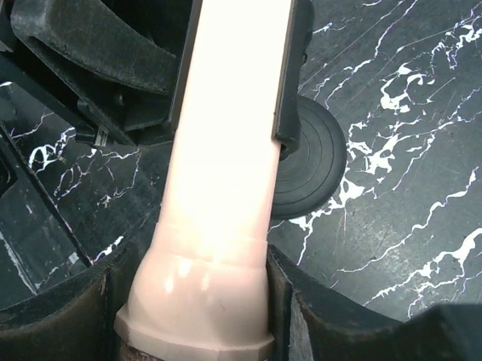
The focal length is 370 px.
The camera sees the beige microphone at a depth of 4.0 in.
